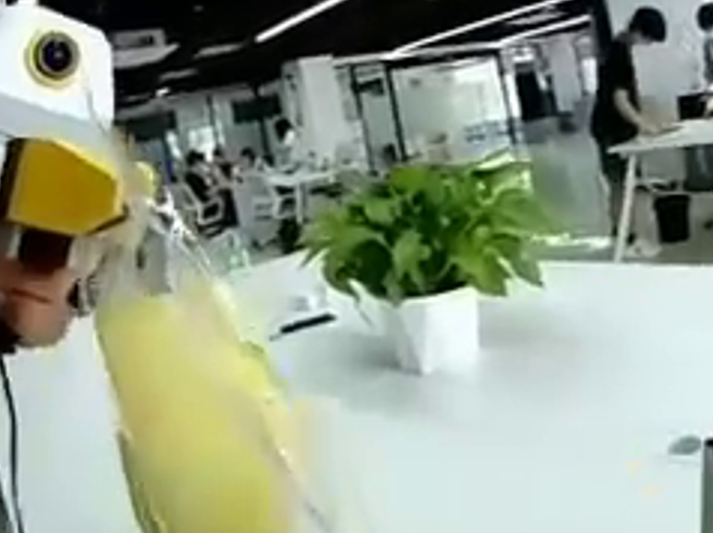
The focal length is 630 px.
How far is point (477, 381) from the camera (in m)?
0.86
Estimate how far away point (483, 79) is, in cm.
593.9
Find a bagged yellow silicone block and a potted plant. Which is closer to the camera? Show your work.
Bagged yellow silicone block: pixel (217, 438), depth ≈ 11.8 cm
Potted plant: pixel (423, 238), depth ≈ 88.8 cm
Comparison: 11.8 < 88.8
Closer to the camera: bagged yellow silicone block
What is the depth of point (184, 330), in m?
0.13
